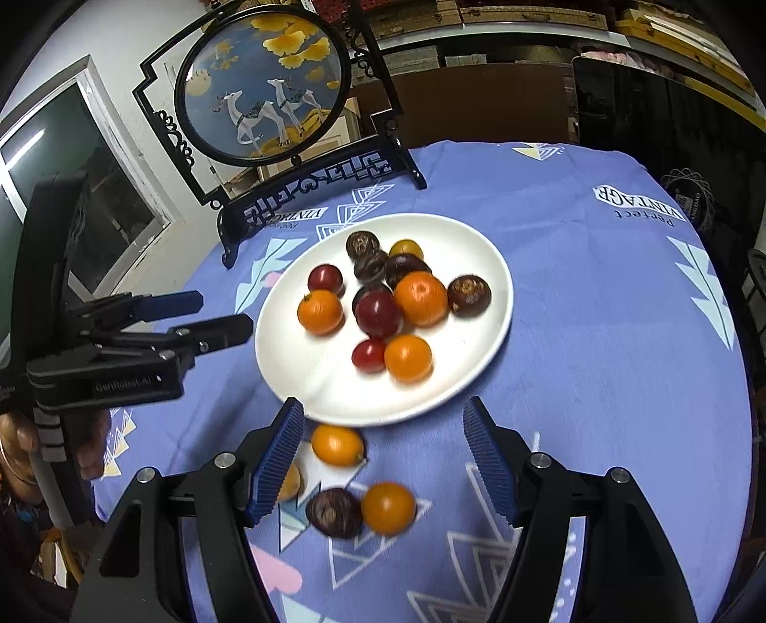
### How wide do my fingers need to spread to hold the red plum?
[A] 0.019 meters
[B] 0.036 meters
B

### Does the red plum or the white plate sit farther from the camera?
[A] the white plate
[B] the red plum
A

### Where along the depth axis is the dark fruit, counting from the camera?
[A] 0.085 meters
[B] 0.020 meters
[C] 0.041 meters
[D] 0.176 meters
D

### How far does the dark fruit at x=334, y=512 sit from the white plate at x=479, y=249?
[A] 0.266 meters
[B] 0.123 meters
A

